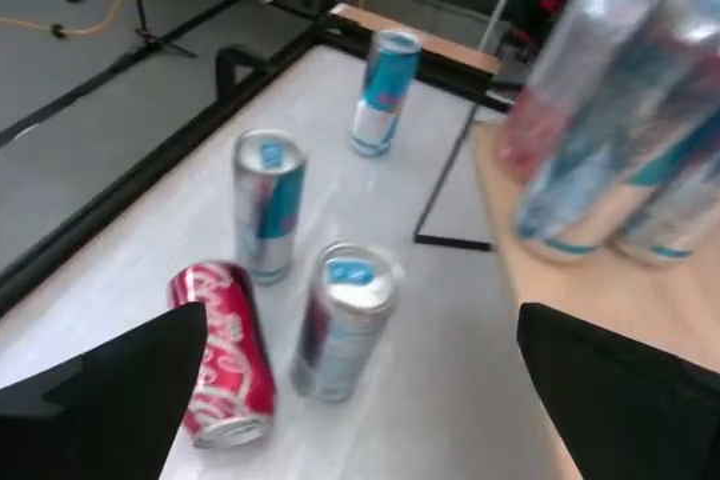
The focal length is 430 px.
After rotating the image 180 degrees, is the silver-blue can seen at (672, 78) on the left or right of the silver can seen at (270, 160)?
left
If a loop walks image rows from top to bottom, which of the red can seen at (228, 418) or the silver can seen at (270, 160) does it hit last?
the red can
Suppose someone stood far beyond both objects, looking straight back toward the camera. Which would be farther from them, the silver-blue can seen at (672, 78) or the red can seen at (228, 418)?
the silver-blue can
If the arm must approach the silver-blue can seen at (672, 78) from the side without crossing over the silver can seen at (270, 160) in the image, should it come from the left or right?
right
If the gripper needs to retreat from the red can seen at (228, 418), does it go left or right from the camera's viewpoint?
right
Starting at the camera, which would the arm touch after the shorter straight move, the silver-blue can seen at (672, 78) or the silver can seen at (270, 160)?
the silver-blue can
